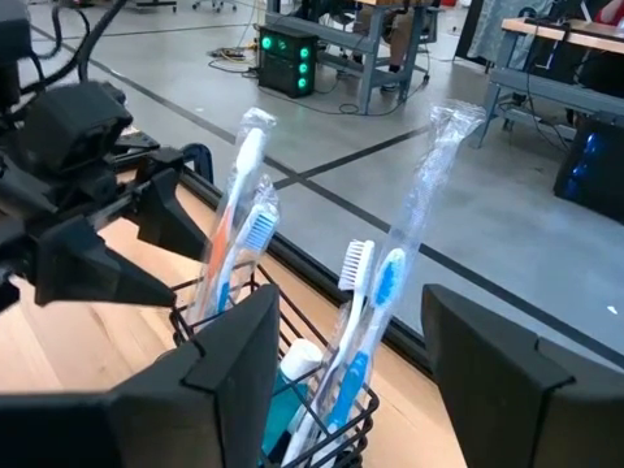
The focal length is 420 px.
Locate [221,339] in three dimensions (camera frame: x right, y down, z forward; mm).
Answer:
(-15, 18, 73)

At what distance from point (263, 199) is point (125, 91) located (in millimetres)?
3521

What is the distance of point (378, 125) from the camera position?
3152 millimetres

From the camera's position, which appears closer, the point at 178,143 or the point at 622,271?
the point at 622,271

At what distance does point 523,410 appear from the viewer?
65 millimetres

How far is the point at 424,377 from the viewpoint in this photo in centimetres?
37.8

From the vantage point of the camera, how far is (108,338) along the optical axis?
0.386 meters

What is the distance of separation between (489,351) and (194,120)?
3083mm

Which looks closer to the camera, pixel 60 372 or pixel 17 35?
pixel 17 35

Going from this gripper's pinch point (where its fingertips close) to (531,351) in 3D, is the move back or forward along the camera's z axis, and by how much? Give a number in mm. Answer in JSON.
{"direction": "back", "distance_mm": 39}

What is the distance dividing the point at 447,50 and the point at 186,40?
123.71 inches

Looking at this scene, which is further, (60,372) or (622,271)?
(622,271)

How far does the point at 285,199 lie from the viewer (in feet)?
7.268

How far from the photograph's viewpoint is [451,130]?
198 millimetres

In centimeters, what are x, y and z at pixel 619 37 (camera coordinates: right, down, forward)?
(166.6, -106.8, 223.5)

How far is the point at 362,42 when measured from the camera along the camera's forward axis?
10.348 ft

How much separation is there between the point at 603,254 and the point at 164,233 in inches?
91.16

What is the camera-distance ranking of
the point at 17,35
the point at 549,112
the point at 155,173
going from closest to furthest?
the point at 17,35, the point at 155,173, the point at 549,112

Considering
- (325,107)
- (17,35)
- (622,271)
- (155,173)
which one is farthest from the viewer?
(325,107)

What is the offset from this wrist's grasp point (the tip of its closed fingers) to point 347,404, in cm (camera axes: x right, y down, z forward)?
(0.9, 7.9, 12.9)

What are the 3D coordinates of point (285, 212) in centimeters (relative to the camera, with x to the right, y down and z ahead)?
(-13.3, -10.9, 211.3)

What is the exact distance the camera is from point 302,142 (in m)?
2.791

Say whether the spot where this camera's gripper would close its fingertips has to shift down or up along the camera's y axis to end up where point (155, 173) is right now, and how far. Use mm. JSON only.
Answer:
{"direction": "up", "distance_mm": 65}

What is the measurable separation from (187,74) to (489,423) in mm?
4065

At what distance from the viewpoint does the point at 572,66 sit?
2597mm

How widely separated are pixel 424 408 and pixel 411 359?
1.87 inches

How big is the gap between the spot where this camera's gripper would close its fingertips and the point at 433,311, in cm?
2.0
